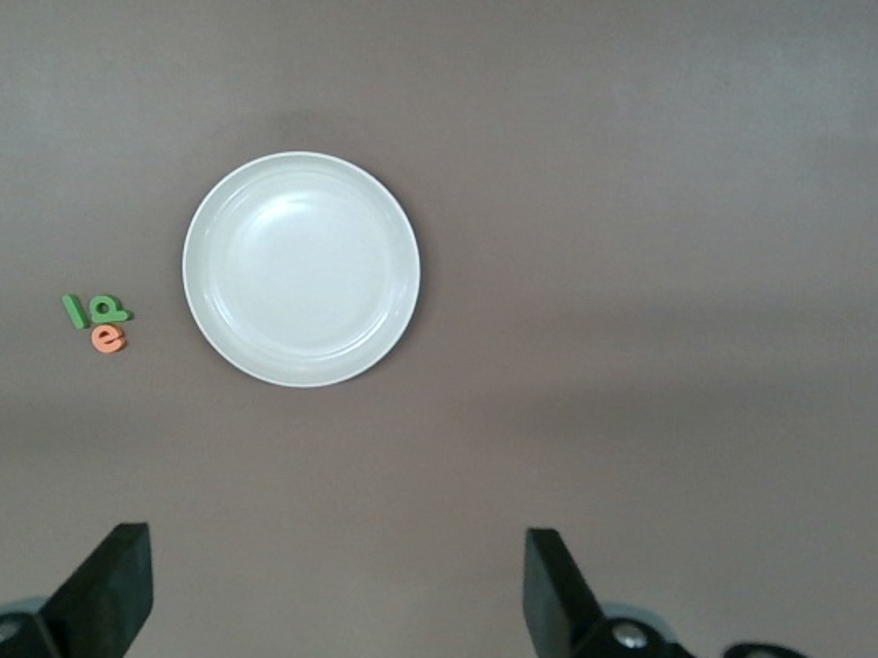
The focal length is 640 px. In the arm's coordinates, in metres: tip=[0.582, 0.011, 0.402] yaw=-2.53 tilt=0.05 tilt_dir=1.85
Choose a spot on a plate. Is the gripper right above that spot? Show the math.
Plate: pixel (303, 267)
Going straight down, the gripper lands at: (376, 304)
Error right in the picture ≈ -0.062 m
Error up in the picture ≈ 0.034 m
Picture right, in the arm's axes = (cos(yaw), sin(yaw)) = (cos(-2.53), sin(-2.53)) = (-0.819, -0.574)
Picture up, in the arm's axes = (-sin(yaw), cos(yaw)) = (0.574, -0.819)
Move = error right * picture right + error up * picture up = -0.062 * (-0.819, -0.574) + 0.034 * (0.574, -0.819) = (0.070, 0.008) m
Target = tip + move = (0.582, 0.011) + (0.070, 0.008) = (0.652, 0.019) m
Length of the move = sqrt(0.070^2 + 0.008^2) = 0.070 m
Lined up (within 0.02 m)? 0.070 >= 0.02, so no
